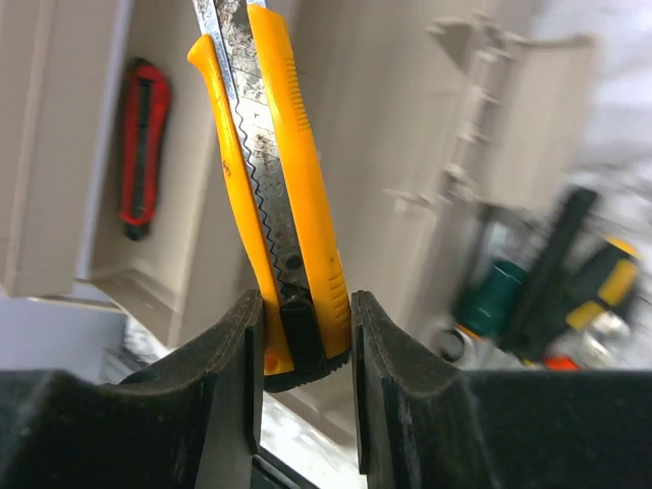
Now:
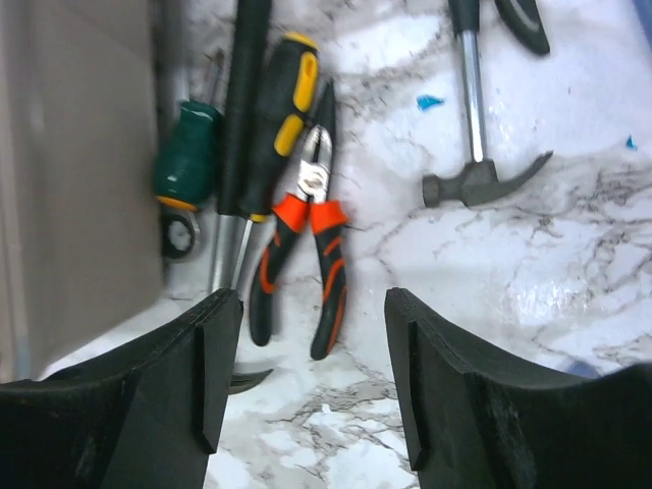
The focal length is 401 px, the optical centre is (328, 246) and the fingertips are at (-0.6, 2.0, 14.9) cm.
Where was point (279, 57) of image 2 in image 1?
[597, 258]
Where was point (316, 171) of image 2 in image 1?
[600, 350]
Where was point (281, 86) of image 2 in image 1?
[592, 279]
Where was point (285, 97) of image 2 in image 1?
[593, 289]
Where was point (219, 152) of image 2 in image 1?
[516, 306]
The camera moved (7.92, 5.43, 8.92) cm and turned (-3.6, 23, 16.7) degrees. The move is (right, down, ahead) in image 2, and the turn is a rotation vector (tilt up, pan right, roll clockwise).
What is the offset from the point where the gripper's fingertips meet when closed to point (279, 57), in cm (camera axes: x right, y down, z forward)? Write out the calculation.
Match in image 1: (597, 258)
Lens distortion: small
Corrected for the turn = (597, 258) rotated by (3.6, -23, -16.7) degrees = (398, 188)
Parallax in y = 188 - 57 = 131 px
Pixels from centre = 188 - 246 = -58 px
Depth = (focal length * move down - pixels from centre * move ahead) / parallax = (401 * 5.43 - (-58) * 8.92) / 131 = (2177.43 - (-517.36)) / 131 = 2694.79 / 131 = 20.6 cm
Right of the camera = (x - centre x) * depth / focal length = (279 - 328) * 20.6 / 401 = -2.5 cm
Down from the camera = (y - centre y) * depth / focal length = (57 - 246) * 20.6 / 401 = -9.7 cm
From the fingertips = (right, down, depth) - fingertips = (-2.5, -9.7, 20.6) - (-0.6, 2.0, 14.9) = (-1.9, -11.7, 5.7) cm
Would the fingertips close on that exact spot? no
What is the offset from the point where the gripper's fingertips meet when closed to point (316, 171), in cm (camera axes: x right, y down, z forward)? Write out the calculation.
Match in image 1: (600, 350)
Lens distortion: small
Corrected for the turn = (600, 350) rotated by (3.6, -23, -16.7) degrees = (419, 262)
Parallax in x = 419 - 316 = 103 px
Pixels from centre = 419 - 328 = 91 px
Depth = (focal length * move right - pixels from centre * move ahead) / parallax = (401 * 7.92 - 91 * 8.92) / 103 = (3175.92 - 811.72) / 103 = 2364.2 / 103 = 23.0 cm
Right of the camera = (x - centre x) * depth / focal length = (316 - 328) * 23.0 / 401 = -0.7 cm
Down from the camera = (y - centre y) * depth / focal length = (171 - 246) * 23.0 / 401 = -4.3 cm
From the fingertips = (right, down, depth) - fingertips = (-0.7, -4.3, 23.0) - (-0.6, 2.0, 14.9) = (-0.1, -6.3, 8.1) cm
Would the fingertips close on that exact spot? no
